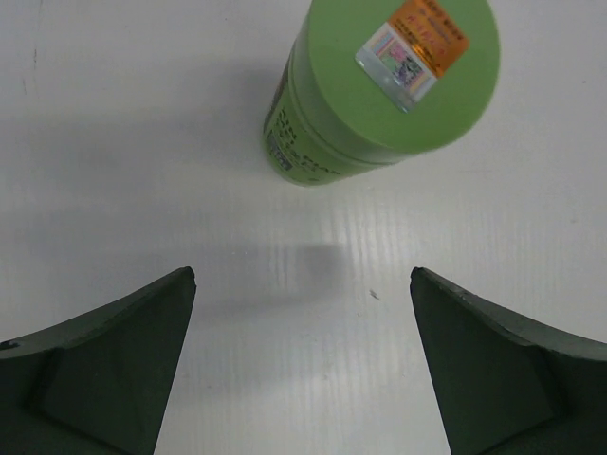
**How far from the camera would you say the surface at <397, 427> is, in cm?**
20.7 cm or so.

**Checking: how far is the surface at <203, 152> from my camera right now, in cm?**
About 18.1 cm from the camera.

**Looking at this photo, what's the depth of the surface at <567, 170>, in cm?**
22.5 cm.

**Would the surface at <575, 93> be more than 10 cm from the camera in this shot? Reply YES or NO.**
YES

